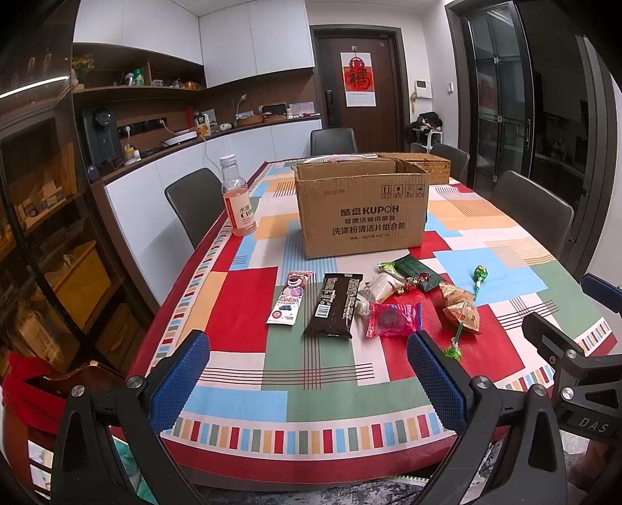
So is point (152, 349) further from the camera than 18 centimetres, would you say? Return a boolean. True
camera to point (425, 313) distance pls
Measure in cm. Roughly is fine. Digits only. 31
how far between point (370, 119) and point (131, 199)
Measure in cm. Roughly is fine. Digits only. 246
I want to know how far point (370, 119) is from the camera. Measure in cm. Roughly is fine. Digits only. 225
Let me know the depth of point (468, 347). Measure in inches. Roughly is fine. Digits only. 10
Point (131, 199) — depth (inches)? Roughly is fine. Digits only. 32
